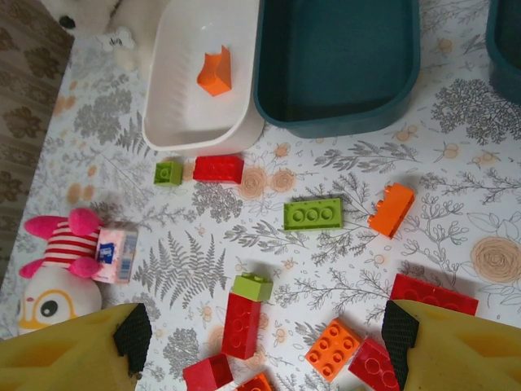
If this image had been mistakenly mirrored left-to-right, on which side of the small lime green brick seen at (168,171) would the plush doll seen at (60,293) appear, right or left?
(a) right (b) left
Answer:
a
A guess about which side of the plush doll the lime green lego seen at (321,213) is on turned out incorrect. Which side was guessed, left or right?
(a) right (b) left
Answer:
b
In the camera's image, would moving the small lime green brick seen at (168,171) straight to the right head it toward the lime green lego seen at (321,213)?
(a) no (b) yes
Answer:
b
Going from the top of the image toward the bottom, which do you get to later: the plush doll or the small lime green brick seen at (168,171)?
(a) the plush doll (b) the small lime green brick
Answer:
a
